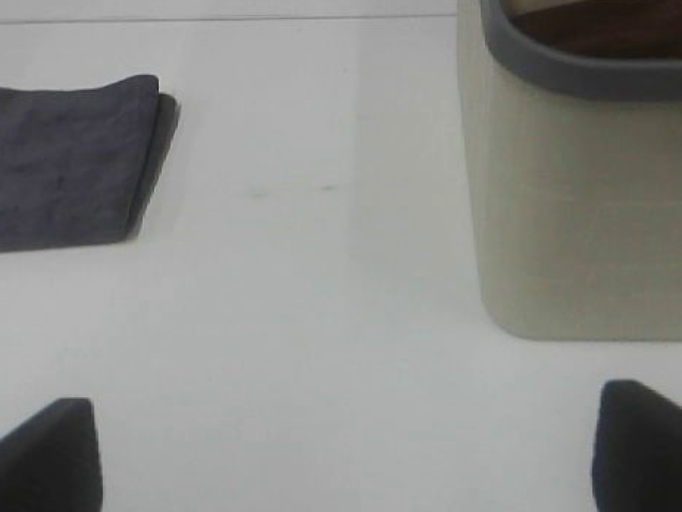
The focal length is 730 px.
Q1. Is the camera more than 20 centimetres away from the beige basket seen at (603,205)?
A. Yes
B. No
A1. A

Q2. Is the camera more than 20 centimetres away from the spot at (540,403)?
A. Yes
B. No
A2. A

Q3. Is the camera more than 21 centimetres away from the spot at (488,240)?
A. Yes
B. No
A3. A

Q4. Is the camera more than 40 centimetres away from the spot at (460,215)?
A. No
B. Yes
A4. B

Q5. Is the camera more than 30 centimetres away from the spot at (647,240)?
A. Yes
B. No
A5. A

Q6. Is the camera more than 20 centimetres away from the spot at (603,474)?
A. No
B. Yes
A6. A

